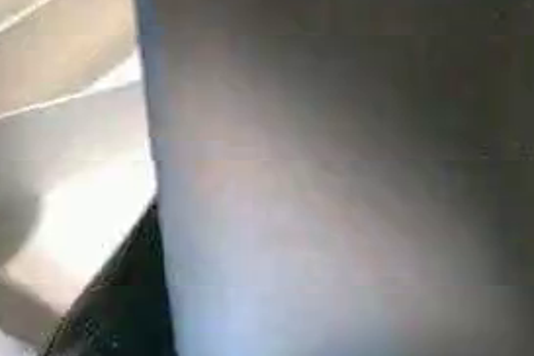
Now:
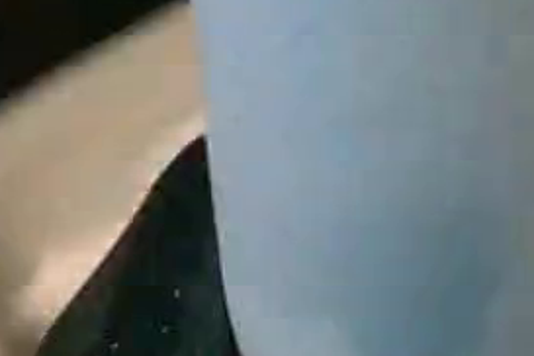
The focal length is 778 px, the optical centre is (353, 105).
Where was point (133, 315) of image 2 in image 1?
on the gripper
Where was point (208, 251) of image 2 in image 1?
on the gripper
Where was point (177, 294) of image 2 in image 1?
on the gripper
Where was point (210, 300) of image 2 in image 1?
on the gripper
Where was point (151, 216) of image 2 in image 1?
on the gripper
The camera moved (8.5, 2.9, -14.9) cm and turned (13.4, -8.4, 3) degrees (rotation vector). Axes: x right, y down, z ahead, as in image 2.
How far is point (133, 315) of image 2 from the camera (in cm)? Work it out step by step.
Match in image 1: it moves with the camera, so can't triangulate
Estimated depth ≈ 6.2 cm
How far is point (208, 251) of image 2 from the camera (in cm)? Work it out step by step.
Match in image 1: it moves with the camera, so can't triangulate
Estimated depth ≈ 7.0 cm
